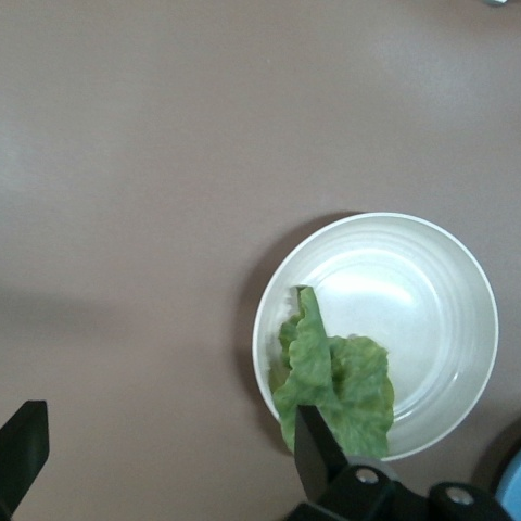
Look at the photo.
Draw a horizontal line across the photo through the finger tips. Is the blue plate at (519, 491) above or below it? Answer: Below.
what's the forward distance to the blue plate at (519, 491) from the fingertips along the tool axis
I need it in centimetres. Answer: 18.3 centimetres.
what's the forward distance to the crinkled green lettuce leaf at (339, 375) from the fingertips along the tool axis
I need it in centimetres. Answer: 17.4 centimetres.
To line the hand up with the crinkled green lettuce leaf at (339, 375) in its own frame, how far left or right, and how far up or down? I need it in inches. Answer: Right: 4.9 inches / down: 1.7 inches.
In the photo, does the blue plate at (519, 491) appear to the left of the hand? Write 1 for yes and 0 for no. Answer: 0
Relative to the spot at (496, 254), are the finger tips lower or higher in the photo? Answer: Lower.
